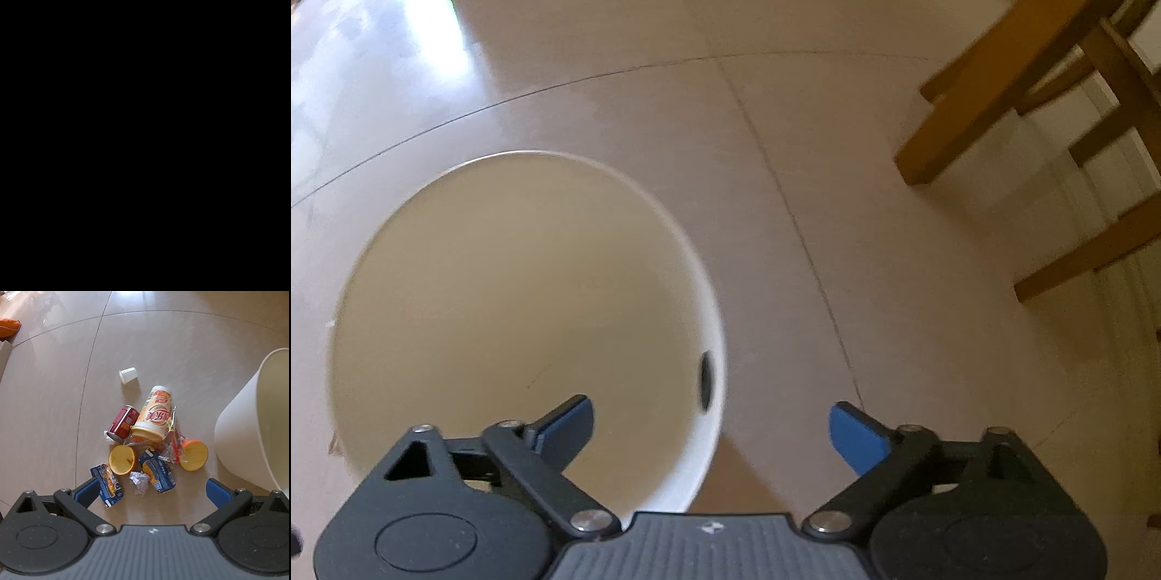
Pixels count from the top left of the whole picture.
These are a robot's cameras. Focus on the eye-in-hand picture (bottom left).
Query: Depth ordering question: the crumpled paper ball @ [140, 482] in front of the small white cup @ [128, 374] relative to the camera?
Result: Yes
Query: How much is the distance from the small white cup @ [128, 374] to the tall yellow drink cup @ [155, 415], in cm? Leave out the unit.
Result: 15.1
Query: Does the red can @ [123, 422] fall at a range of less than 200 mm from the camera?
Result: No
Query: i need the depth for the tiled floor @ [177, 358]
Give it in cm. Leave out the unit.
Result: 44.6
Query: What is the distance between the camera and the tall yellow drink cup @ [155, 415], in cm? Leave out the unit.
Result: 37.0
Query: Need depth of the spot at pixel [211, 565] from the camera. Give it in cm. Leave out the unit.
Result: 3.7
